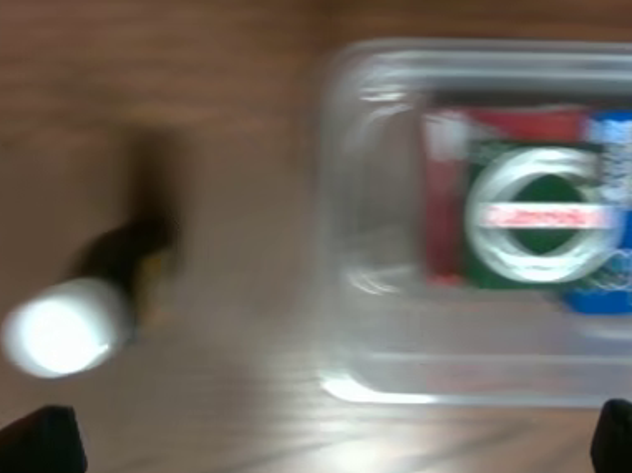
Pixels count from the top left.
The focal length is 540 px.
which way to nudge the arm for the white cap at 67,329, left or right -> left
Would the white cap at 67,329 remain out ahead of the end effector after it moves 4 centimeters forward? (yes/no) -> yes
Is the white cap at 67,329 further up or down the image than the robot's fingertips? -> up
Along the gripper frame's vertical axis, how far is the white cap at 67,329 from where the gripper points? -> down by 3.7 centimeters
